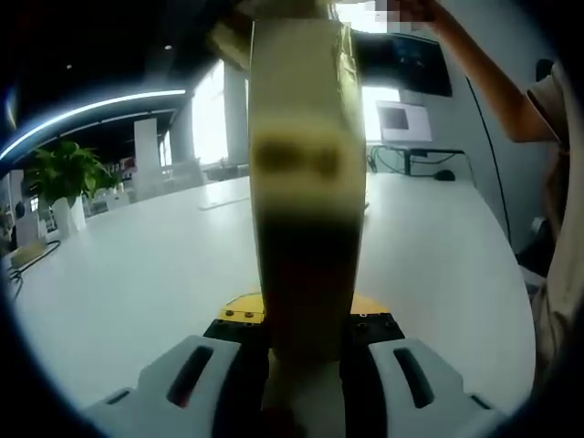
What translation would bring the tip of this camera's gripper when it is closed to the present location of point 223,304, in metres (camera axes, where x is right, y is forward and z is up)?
(-0.057, 0.010, -0.021)

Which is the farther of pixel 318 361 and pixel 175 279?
pixel 175 279

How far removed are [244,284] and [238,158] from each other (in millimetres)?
2706

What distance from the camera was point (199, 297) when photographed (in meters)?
0.141

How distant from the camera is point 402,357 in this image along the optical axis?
0.048m

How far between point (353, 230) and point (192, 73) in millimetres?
4787

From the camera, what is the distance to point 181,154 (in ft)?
13.107

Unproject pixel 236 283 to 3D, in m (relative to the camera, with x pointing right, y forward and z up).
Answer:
(-0.056, 0.163, -0.062)

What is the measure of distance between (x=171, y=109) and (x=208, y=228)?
17.266 ft

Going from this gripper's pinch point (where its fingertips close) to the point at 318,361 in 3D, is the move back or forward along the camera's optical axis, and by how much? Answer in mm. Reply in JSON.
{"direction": "back", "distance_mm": 42}

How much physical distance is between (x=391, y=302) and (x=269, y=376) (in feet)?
0.324

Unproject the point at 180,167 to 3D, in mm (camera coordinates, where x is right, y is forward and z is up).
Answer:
(-697, 974, 281)

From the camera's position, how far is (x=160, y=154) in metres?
4.225

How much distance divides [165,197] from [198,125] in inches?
135.61

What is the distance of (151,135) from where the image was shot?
381.4 centimetres

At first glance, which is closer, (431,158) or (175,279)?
(175,279)

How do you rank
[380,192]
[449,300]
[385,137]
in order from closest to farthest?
[449,300], [380,192], [385,137]

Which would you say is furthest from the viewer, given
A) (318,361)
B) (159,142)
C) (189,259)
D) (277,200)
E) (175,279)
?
(159,142)

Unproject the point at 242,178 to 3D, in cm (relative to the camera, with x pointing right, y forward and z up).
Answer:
(-32.9, 110.6, 21.6)

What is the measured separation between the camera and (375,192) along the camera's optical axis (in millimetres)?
501

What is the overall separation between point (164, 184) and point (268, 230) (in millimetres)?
1145

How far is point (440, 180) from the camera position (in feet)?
2.199

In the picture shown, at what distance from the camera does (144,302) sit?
0.121 metres

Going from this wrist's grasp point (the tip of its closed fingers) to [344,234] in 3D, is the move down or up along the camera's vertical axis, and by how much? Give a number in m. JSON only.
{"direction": "up", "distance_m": 0.044}

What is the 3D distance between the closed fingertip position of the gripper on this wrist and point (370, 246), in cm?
12.3

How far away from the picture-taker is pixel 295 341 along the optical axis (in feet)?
0.252

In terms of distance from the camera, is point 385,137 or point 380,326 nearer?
point 380,326
